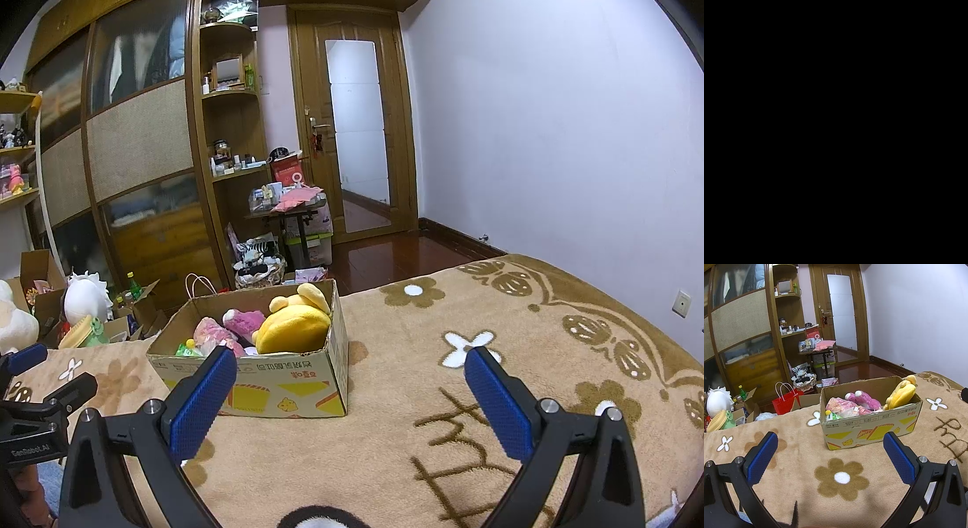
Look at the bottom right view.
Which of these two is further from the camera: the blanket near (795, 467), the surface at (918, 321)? Given the blanket near (795, 467) and the surface at (918, 321), the farther one from the lens is the surface at (918, 321).
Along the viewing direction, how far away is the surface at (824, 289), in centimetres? In camera coordinates, the surface at (824, 289) has a depth of 139.5 centimetres.
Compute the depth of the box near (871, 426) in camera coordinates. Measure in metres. Seen from the camera, the box near (871, 426) lies at a depth of 0.263 metres.
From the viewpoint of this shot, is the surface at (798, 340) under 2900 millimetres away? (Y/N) Y
